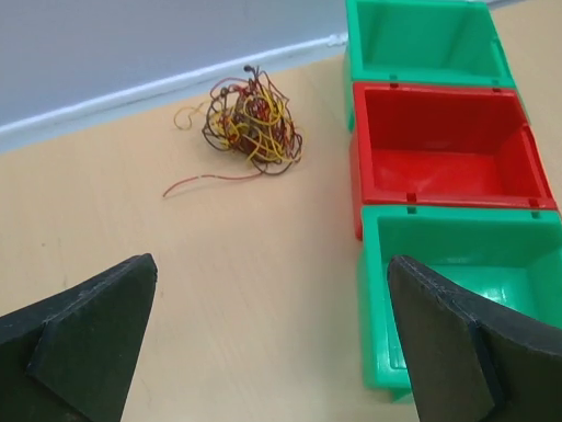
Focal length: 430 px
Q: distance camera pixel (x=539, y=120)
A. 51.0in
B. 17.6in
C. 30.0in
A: B. 17.6in
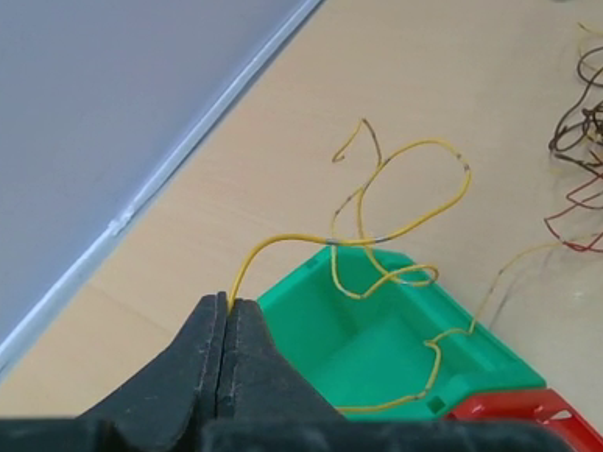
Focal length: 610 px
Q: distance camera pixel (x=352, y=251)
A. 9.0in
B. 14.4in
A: B. 14.4in
